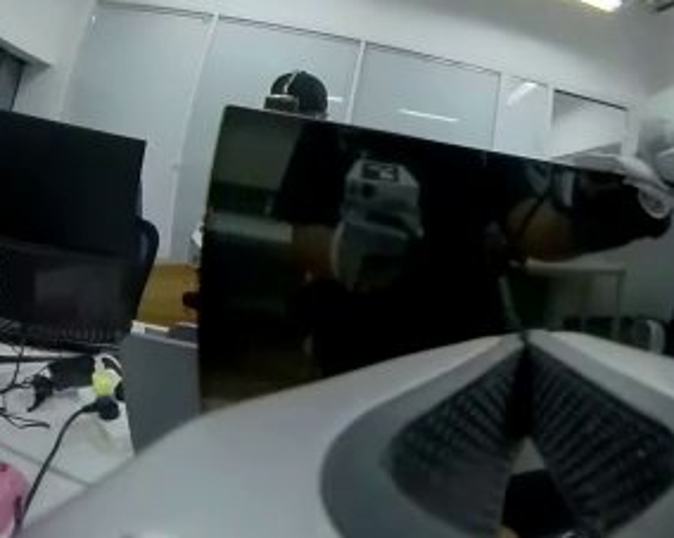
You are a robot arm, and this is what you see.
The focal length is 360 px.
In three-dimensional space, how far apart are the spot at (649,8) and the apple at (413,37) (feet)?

I can't tell, because I don't see any apple.

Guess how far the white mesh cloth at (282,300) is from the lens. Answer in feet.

I can't spot any white mesh cloth.

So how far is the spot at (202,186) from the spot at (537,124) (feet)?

Just about 8.8 ft.

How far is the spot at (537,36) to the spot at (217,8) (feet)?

Looks like 8.9 ft.

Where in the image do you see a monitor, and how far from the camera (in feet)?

(350,261), 0.7 ft

